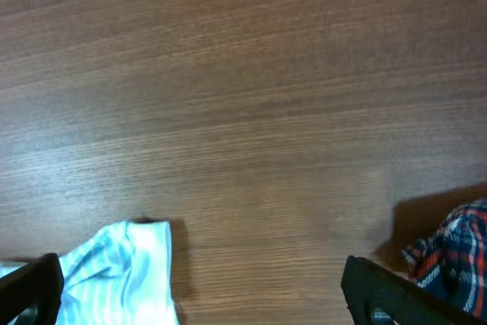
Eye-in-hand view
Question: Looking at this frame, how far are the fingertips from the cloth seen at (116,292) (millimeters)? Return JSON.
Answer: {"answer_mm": 183}

